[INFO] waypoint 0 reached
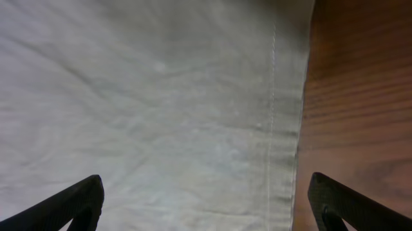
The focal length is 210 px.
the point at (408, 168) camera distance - 14.3 centimeters
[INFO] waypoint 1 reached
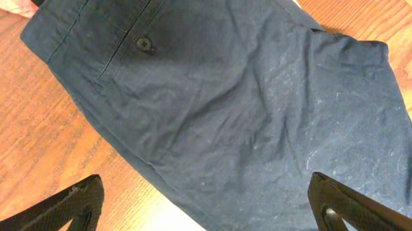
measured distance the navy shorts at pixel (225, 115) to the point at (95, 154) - 16.7 centimeters
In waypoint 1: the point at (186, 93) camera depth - 24.8 centimeters
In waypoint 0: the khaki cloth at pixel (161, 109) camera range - 15.7 centimeters
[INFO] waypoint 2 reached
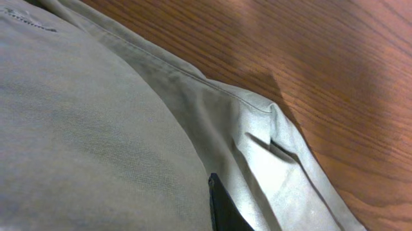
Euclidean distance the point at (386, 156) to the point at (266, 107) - 17.1 centimeters
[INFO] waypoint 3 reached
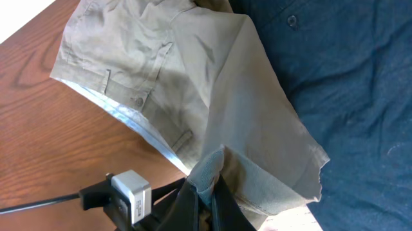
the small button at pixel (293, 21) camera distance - 31.3 centimeters
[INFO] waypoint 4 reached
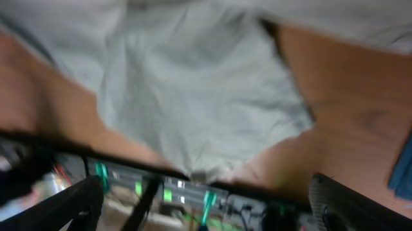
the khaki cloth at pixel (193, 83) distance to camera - 34.4 centimeters
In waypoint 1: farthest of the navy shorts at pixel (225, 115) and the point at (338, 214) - the navy shorts at pixel (225, 115)
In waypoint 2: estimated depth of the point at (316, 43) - 22.3 centimeters
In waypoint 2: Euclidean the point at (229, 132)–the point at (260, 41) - 9.9 centimeters
